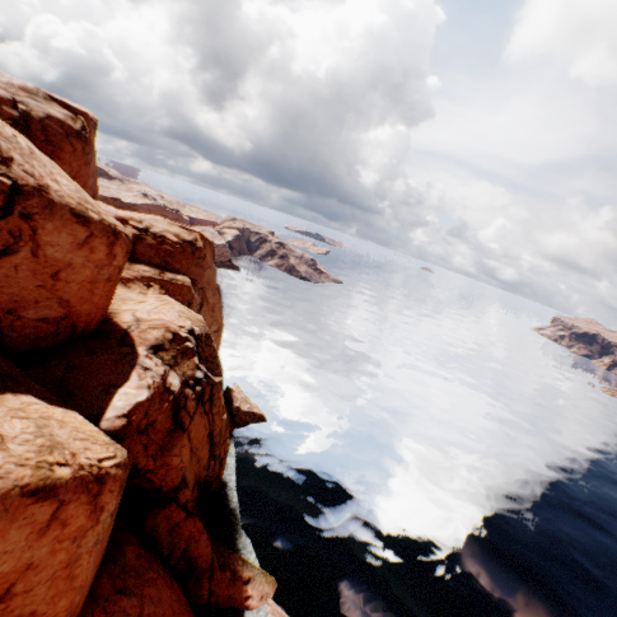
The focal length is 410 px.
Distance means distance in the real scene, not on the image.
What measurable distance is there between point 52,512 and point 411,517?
35755mm

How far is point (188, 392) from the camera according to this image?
2831 cm

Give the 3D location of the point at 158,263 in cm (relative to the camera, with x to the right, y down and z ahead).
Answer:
(-1609, -461, 4585)

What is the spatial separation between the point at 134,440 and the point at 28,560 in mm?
8016

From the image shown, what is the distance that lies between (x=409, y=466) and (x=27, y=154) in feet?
160

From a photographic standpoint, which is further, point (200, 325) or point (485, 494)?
point (485, 494)

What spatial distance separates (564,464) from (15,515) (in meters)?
75.3

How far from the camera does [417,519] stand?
41.5m

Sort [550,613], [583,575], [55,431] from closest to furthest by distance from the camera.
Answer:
[55,431] → [550,613] → [583,575]

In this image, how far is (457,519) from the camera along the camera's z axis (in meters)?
43.2

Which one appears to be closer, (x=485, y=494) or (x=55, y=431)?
(x=55, y=431)

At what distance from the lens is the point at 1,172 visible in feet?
72.1

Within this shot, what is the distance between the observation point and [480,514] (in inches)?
1779

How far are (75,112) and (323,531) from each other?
39.9 metres

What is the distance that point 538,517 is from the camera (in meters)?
48.0

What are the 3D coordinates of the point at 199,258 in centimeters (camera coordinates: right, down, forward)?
(-1283, -568, 5010)

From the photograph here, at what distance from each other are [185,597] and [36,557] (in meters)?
12.1

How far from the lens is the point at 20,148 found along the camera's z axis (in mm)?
24779

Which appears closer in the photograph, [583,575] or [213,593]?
[213,593]

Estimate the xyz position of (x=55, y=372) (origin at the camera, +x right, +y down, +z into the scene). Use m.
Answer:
(-14.68, 3.85, 24.75)

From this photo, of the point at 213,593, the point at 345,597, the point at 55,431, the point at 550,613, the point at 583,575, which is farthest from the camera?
the point at 583,575

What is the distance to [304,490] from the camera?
41.1 metres

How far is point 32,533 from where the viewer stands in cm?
1594
